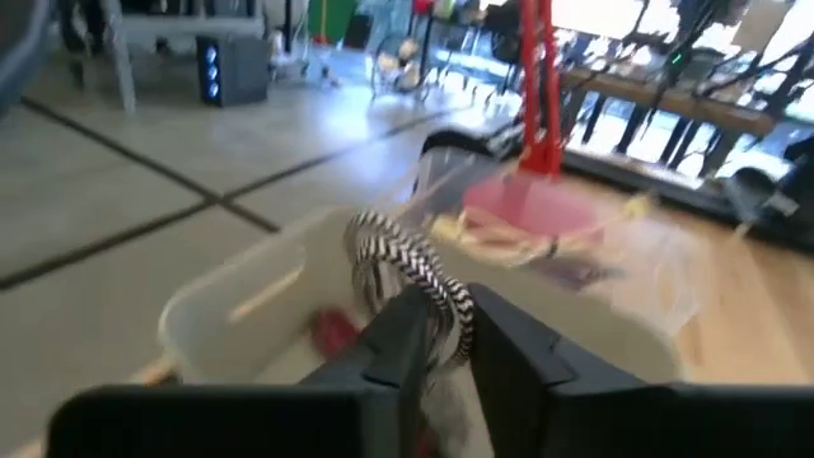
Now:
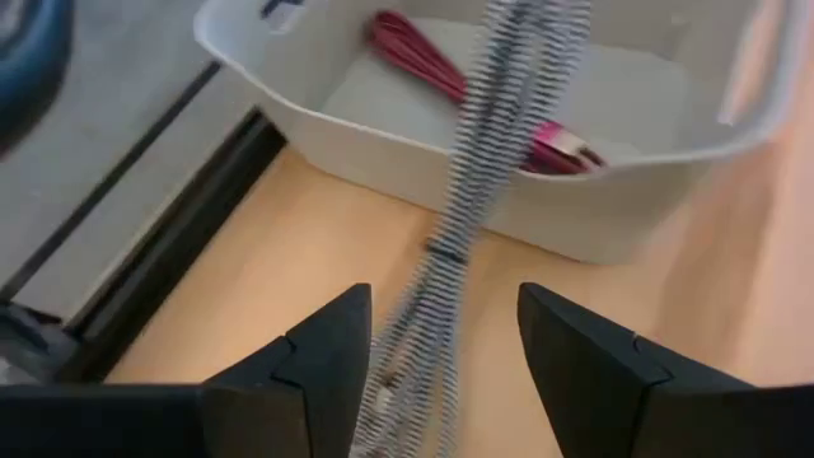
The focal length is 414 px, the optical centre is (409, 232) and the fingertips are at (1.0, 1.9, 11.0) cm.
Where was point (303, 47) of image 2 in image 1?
[249, 331]
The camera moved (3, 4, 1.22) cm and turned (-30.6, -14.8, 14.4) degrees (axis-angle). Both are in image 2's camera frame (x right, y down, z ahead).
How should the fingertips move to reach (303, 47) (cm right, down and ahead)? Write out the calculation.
Same point in image 1: (249, 331)
Lens distortion: small
Without the rotation = (249, 331) rotated by (30.6, 14.8, -14.4) degrees = (364, 128)
Shift in y = 128 - 47 = 81 px
Pixels from centre = 128 - 232 = -104 px
Depth = (focal length * move down - pixels from centre * move ahead) / shift = (414 * 4 - (-104) * 1.22) / 81 = (1656 - (-126.88)) / 81 = 1782.88 / 81 = 22.0 cm
Right of the camera = (x - centre x) * depth / focal length = (303 - 409) * 22.0 / 414 = -5.6 cm
Down from the camera = (y - centre y) * depth / focal length = (47 - 232) * 22.0 / 414 = -9.8 cm
Offset = (right, down, depth) - fingertips = (-5.6, -9.8, 22.0) - (1.0, 1.9, 11.0) = (-6.6, -11.7, 11.0) cm
Would the fingertips close on that exact spot? no
